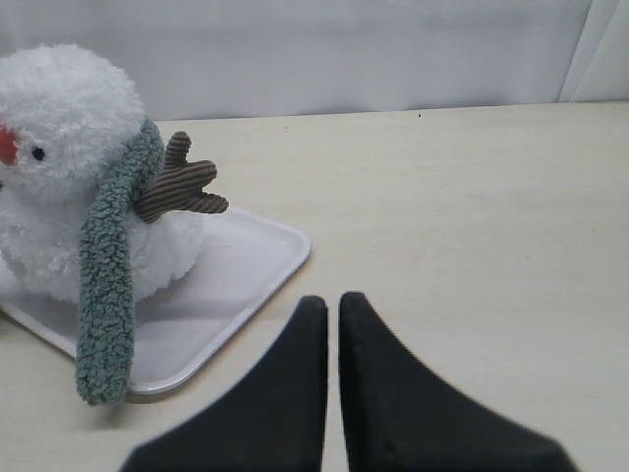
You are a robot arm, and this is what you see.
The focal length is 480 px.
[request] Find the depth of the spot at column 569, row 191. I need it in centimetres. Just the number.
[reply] 50.3
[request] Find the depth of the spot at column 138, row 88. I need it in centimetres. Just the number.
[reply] 66.0
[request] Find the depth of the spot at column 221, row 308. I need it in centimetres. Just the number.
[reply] 37.4
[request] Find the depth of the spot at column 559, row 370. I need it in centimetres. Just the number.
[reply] 32.3
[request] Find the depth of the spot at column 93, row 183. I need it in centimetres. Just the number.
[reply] 30.0
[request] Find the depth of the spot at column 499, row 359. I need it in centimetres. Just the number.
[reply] 33.1
